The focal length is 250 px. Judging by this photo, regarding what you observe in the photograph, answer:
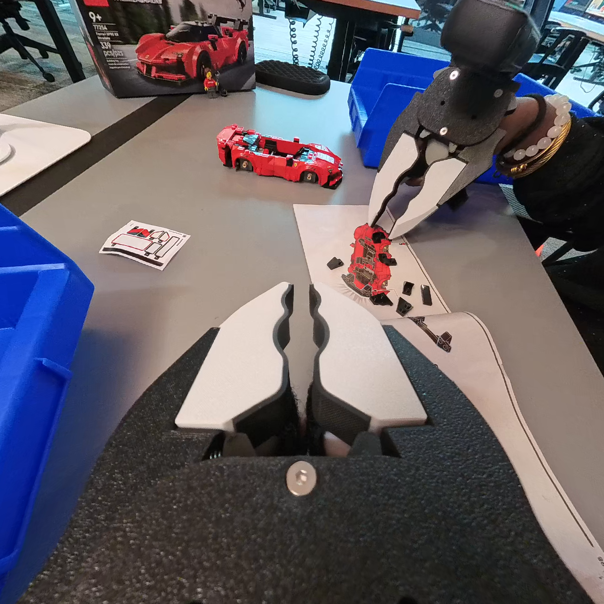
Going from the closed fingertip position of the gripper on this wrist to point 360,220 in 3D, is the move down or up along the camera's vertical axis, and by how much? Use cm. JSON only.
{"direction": "up", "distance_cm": 9.2}

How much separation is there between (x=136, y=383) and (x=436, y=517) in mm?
190

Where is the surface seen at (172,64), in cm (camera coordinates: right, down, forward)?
(-22.6, -41.4, 44.2)

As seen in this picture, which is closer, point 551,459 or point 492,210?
point 551,459

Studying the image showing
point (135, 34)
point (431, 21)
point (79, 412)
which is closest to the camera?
point (79, 412)

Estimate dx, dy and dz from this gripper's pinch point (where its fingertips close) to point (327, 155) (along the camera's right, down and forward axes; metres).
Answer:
(0.035, -0.193, 0.205)

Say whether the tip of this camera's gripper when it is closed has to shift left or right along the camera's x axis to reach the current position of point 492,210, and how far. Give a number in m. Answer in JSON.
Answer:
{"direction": "right", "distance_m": 0.274}

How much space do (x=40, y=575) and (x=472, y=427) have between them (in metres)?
0.09

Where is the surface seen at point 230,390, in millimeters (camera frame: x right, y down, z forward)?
(-20, 25, 72)

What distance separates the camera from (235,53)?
0.47 metres

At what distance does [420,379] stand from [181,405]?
0.221 feet

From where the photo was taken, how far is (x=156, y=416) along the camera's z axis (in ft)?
0.22

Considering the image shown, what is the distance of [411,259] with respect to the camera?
0.920 feet

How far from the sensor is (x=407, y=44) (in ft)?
10.00

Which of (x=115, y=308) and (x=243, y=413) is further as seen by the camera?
(x=115, y=308)

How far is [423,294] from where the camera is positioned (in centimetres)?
24.8

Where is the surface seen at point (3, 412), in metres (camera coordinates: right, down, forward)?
(-0.125, 0.046, 0.106)

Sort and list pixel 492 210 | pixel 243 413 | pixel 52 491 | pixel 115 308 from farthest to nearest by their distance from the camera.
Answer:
pixel 492 210, pixel 115 308, pixel 52 491, pixel 243 413

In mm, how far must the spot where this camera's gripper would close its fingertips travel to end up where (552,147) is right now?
315

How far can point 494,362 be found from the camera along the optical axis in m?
0.19

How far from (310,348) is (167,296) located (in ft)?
0.43

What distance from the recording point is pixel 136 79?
43.3 cm

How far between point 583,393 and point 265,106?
2.032ft

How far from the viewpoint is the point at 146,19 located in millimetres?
393

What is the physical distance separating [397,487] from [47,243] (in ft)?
0.65

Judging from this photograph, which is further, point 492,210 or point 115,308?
point 492,210

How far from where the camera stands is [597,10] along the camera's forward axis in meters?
3.19
